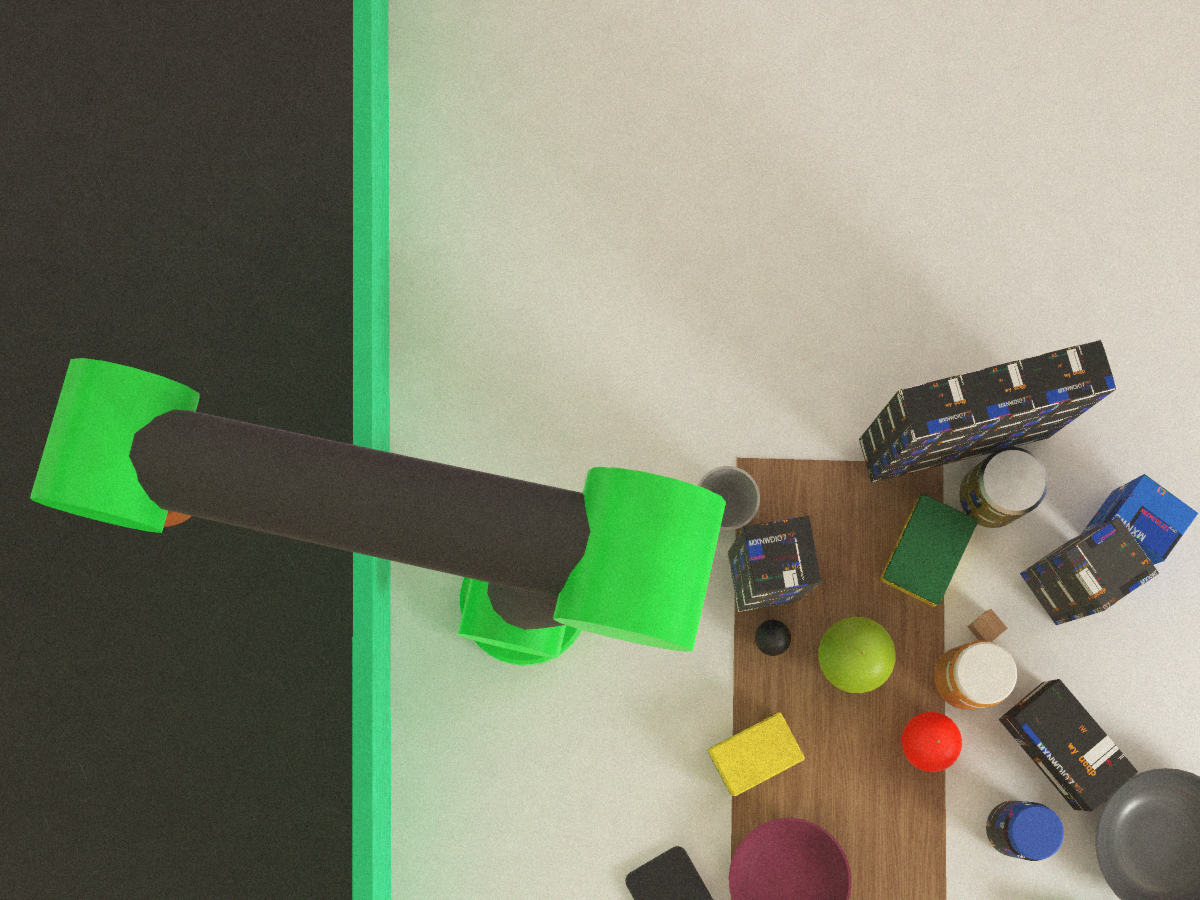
Input: Please tell me the depth of the can at (1003,487) as seen from the camera. Answer in metres. No need to be exact. Number only.
Output: 1.9
Input: Where along the depth axis is the cup at (734,493), counting from the camera? Answer in metres. No need to be exact. Number only.
Output: 2.0
Input: Which is closest to the camera between the box at (985,410) and point (233,108)?
Output: box at (985,410)
Input: Which one is closer to the lens, the cube at (987,626) or point (433,567), in this image?
Output: point (433,567)
Input: In this picture, how far from the camera is point (582,77)? Answer in metres. No need to be exact. Number only.
Output: 2.1
Input: I'd like the distance from the camera to point (797,802). Answer in metres. No need to be exact. Number only.
Output: 1.9
